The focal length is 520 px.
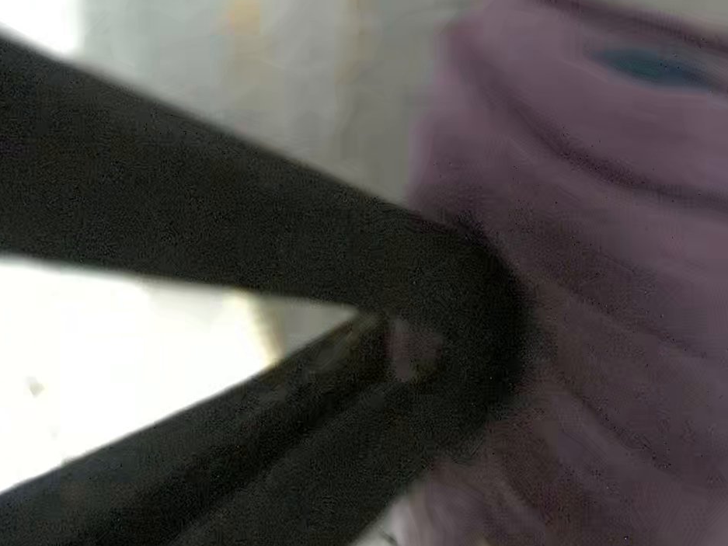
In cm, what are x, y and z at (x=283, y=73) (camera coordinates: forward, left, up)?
(8.5, 1.2, 2.9)

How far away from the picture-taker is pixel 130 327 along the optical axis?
120 millimetres

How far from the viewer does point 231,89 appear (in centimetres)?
9.0

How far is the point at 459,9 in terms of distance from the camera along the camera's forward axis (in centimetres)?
7.0

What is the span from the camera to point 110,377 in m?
0.128

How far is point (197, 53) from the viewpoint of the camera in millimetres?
90

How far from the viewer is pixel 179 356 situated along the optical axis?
118 mm

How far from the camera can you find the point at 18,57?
3.1 cm

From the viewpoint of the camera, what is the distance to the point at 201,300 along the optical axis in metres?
0.110

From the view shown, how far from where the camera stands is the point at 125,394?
0.129 meters
